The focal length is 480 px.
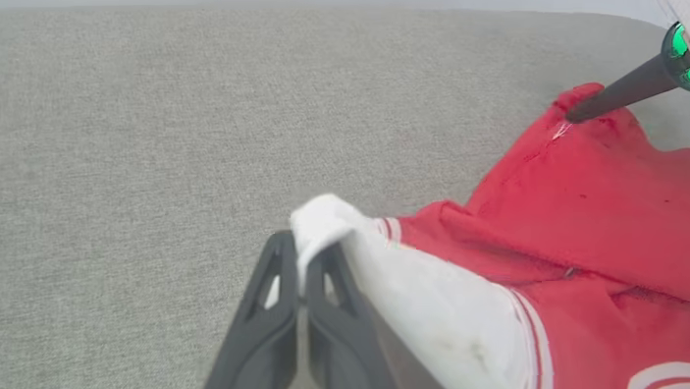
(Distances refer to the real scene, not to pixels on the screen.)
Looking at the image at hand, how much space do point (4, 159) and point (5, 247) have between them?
0.196 feet

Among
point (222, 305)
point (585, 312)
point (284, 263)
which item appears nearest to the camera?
point (284, 263)

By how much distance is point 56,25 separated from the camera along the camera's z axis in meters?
0.353

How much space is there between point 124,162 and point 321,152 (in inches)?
4.56

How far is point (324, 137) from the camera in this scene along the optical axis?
1.028ft

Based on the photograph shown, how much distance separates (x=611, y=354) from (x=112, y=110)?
31.8cm

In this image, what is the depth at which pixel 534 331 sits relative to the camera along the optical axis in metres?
0.243

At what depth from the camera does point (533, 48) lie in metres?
0.481

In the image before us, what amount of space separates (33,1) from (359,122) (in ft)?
1.474

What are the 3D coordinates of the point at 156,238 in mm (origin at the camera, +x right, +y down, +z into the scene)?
(-94, 22, 235)

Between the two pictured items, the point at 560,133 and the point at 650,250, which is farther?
the point at 560,133

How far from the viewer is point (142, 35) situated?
361mm

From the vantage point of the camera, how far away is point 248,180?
0.274m

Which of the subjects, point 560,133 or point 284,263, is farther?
point 560,133

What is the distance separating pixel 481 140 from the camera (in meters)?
0.347

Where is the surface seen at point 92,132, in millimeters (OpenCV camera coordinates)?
(-148, -37, 275)

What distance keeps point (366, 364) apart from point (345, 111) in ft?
0.918

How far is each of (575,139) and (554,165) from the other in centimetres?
3.7

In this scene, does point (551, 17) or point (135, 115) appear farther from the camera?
point (551, 17)

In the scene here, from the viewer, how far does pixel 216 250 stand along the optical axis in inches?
9.41

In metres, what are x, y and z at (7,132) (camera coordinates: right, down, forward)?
(-0.192, -0.036, 0.262)

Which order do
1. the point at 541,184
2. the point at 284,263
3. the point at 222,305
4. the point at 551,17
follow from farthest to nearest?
the point at 551,17, the point at 541,184, the point at 222,305, the point at 284,263

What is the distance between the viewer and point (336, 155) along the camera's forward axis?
30.4cm
